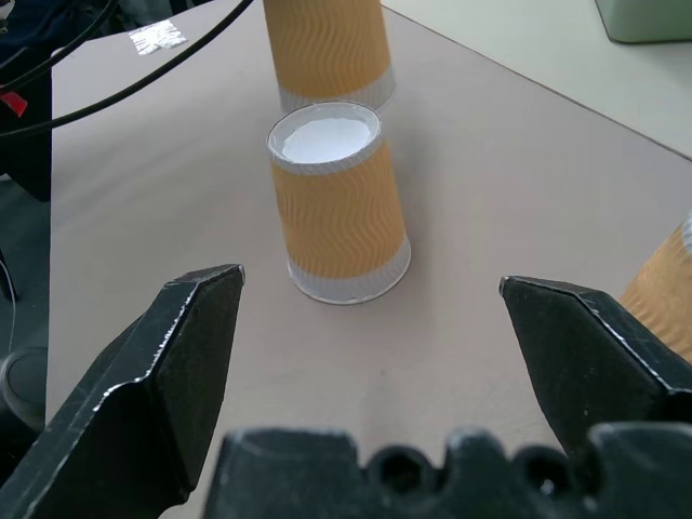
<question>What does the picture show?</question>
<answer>A black two-jaw gripper is open over a pale table with several orange cylinders that have whitish-grey bands at their ends.</answer>
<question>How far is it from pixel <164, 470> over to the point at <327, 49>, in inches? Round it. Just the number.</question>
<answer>9</answer>
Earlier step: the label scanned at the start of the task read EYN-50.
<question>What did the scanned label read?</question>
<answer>EYN-50</answer>
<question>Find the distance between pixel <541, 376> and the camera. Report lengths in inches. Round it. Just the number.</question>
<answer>3</answer>
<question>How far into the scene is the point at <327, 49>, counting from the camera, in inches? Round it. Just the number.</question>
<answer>9</answer>
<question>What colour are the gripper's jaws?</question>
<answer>Black</answer>
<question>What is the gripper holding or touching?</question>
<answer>The gripper doesn't appear to be holding anything.</answer>
